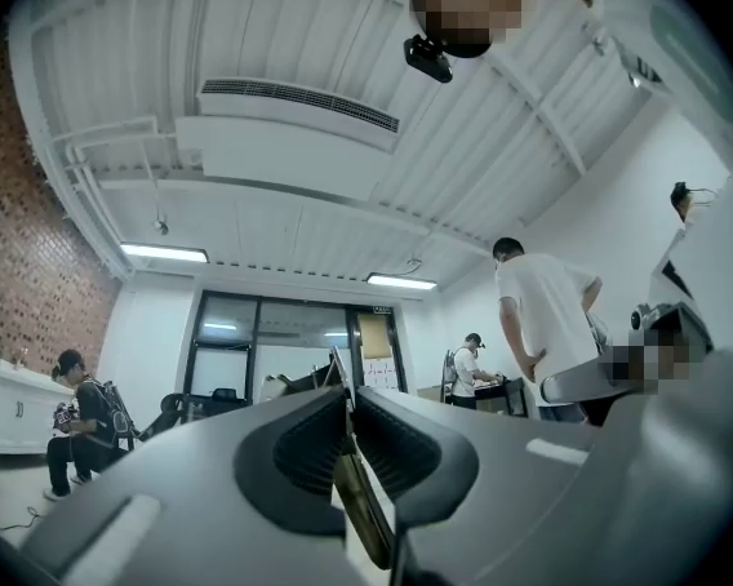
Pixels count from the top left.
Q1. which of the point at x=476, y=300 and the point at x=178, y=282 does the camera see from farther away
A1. point at x=476, y=300

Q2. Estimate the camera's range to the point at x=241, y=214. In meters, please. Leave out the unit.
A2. 1.87

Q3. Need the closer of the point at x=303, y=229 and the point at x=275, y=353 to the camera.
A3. point at x=303, y=229

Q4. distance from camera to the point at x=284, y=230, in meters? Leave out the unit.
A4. 2.20

